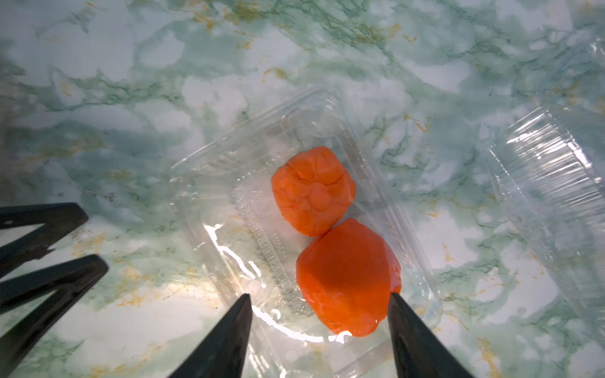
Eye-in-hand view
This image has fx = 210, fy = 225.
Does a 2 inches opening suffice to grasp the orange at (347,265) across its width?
No.
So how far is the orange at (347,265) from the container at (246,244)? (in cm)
It comes to 10.4 centimetres.
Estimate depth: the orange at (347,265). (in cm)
Maybe 13.9 centimetres.
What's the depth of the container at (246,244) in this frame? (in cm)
Approximately 19.9 centimetres.
